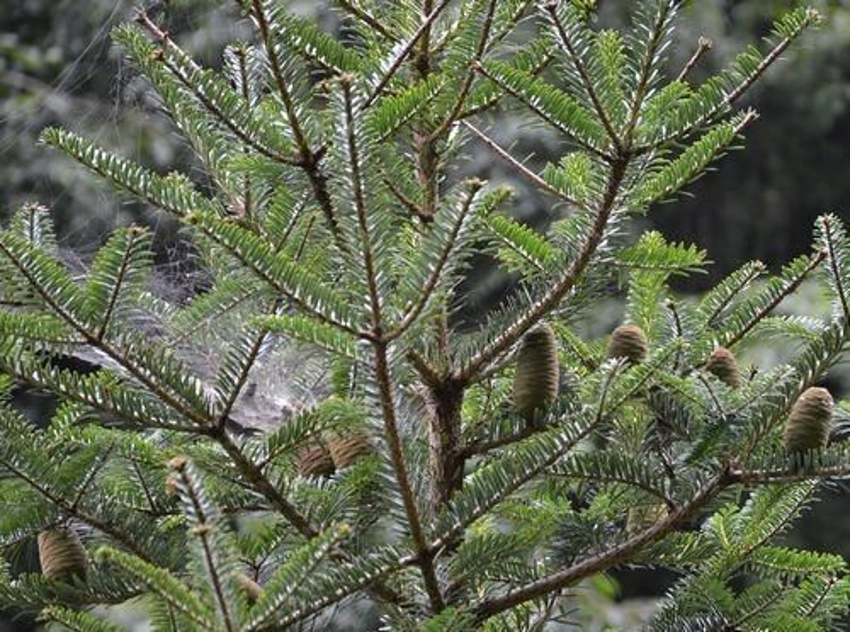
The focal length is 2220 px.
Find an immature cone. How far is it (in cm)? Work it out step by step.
Location: (536, 371)
Edge pixels: (529, 418), (543, 325)
Size in pixels = √((543 - 529)² + (418 - 325)²) = 94 px
Actual size ≈ 8.1 cm
Distance = focal length · actual size / size in pixels = 2220 · 8.1 / 94 = 191.3 cm
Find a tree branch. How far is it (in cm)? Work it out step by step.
Location: (599, 561)
Edge pixels: (476, 619), (725, 483)
Size in pixels = √((725 - 476)² + (619 - 483)²) = 284 px
Actual size ≈ 24.5 cm
Distance = focal length · actual size / size in pixels = 2220 · 24.5 / 284 = 191.5 cm
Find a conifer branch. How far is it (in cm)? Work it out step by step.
Location: (383, 357)
Edge pixels: (342, 82), (434, 607)
Size in pixels = √((434 - 342)² + (607 - 82)²) = 533 px
Actual size ≈ 42.7 cm
Distance = focal length · actual size / size in pixels = 2220 · 42.7 / 533 = 177.8 cm
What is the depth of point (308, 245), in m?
1.939
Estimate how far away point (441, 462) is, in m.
2.032
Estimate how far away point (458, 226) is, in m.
1.730
